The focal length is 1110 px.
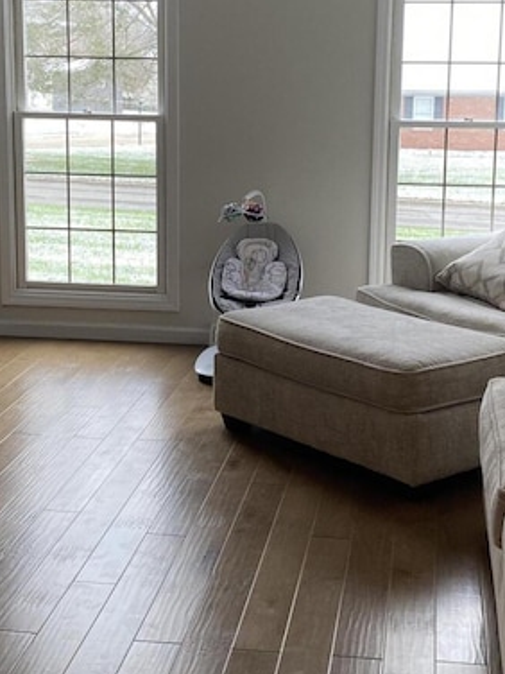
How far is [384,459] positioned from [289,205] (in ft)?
7.45

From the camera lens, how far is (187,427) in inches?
188

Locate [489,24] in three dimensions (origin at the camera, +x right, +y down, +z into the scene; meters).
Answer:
(1.22, -1.61, 5.61)

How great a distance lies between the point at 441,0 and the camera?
5620 mm

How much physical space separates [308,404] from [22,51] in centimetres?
293

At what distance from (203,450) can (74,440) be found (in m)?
0.55

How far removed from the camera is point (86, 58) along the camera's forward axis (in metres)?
5.98

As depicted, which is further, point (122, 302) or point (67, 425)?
point (122, 302)

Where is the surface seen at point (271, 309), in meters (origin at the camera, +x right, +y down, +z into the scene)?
(0.08, -0.12, 4.70)

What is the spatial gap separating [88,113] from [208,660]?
3820mm

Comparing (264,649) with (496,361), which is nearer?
(264,649)

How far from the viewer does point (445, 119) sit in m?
5.75

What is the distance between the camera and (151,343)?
245 inches

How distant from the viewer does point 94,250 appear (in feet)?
20.4

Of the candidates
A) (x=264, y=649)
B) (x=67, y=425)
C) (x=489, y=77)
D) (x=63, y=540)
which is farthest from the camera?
(x=489, y=77)

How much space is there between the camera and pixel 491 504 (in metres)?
2.98

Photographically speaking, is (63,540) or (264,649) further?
(63,540)

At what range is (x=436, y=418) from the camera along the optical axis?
12.8 feet

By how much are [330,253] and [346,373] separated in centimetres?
197

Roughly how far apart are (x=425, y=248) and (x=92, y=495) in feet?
6.83

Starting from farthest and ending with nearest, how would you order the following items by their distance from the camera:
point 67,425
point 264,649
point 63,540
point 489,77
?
point 489,77
point 67,425
point 63,540
point 264,649

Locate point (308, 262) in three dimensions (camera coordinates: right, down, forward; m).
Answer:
(0.30, -0.40, 5.97)

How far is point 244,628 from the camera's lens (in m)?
3.09
